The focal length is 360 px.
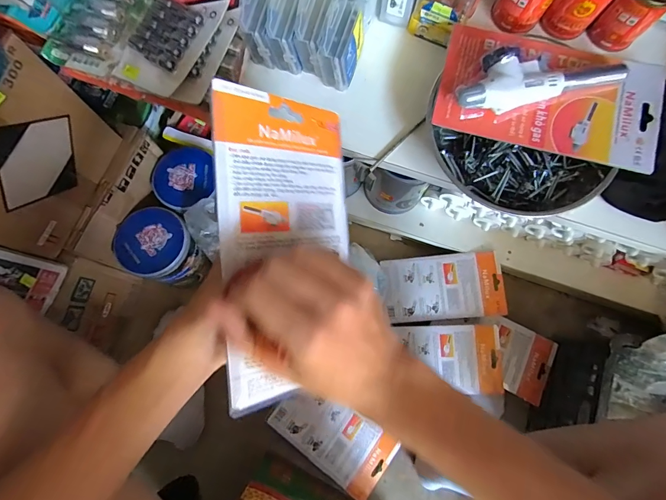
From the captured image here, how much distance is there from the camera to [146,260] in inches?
22.67

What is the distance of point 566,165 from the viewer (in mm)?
383

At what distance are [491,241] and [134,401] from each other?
2.047 feet

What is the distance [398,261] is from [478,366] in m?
0.23

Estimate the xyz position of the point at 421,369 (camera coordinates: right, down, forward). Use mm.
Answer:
(61, 82, 251)

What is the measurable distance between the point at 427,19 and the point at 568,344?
1.963ft

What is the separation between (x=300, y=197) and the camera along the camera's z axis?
28.2cm

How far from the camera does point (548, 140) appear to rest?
35.9 centimetres

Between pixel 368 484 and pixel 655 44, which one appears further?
pixel 368 484

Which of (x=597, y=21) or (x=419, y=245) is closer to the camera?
(x=597, y=21)

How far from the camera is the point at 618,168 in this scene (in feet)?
1.16

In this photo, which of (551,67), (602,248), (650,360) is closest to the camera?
(551,67)

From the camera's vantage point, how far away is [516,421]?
695 mm

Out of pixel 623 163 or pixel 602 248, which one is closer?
pixel 623 163

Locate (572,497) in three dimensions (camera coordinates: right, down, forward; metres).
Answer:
(0.144, 0.147, 0.219)

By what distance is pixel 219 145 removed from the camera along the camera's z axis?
239 millimetres

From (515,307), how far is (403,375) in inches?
22.46

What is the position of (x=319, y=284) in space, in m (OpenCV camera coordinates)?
(-0.008, 0.020, 0.213)

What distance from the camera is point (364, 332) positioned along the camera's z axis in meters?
0.22

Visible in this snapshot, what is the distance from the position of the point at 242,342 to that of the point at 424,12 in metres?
0.39

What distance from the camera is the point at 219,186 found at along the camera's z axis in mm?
240

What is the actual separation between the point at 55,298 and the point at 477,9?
0.68m

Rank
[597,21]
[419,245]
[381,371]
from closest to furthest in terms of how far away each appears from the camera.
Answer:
[381,371] < [597,21] < [419,245]
